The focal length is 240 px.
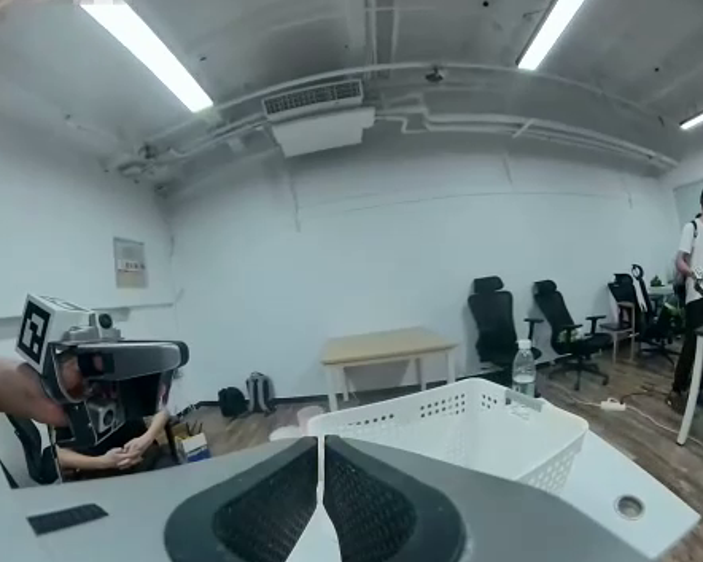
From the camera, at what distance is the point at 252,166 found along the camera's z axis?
2780mm

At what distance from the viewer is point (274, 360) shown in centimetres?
259.6

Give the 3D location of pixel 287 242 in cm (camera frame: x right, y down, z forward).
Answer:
(-72.4, -44.7, 270.0)

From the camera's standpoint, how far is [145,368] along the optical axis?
16.0cm

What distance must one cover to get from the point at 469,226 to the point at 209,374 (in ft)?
11.939

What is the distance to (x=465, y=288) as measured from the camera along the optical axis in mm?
2630

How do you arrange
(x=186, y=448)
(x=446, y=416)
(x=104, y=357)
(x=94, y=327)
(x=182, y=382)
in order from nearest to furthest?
(x=104, y=357) < (x=94, y=327) < (x=446, y=416) < (x=186, y=448) < (x=182, y=382)

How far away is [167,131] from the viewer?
173.1 cm

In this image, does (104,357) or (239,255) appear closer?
(104,357)

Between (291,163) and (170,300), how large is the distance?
229.5 cm

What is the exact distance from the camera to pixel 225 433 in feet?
6.280

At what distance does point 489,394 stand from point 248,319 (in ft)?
8.785

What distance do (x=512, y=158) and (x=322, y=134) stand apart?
2390mm

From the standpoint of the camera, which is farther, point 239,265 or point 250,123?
point 239,265

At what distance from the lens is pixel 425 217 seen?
8.882 feet

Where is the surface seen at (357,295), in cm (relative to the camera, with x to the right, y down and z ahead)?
(6.3, 15.4, 264.3)

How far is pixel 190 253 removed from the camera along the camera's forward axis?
271.0 cm

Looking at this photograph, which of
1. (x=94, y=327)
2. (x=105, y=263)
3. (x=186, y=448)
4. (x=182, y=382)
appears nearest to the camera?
(x=94, y=327)

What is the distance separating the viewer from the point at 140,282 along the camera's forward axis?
2.152 metres

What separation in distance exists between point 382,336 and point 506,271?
1.680 m

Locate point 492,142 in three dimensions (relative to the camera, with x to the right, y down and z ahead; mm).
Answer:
(1815, -1804, 2793)

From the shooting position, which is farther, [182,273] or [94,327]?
[182,273]

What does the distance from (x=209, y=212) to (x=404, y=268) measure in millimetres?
2480
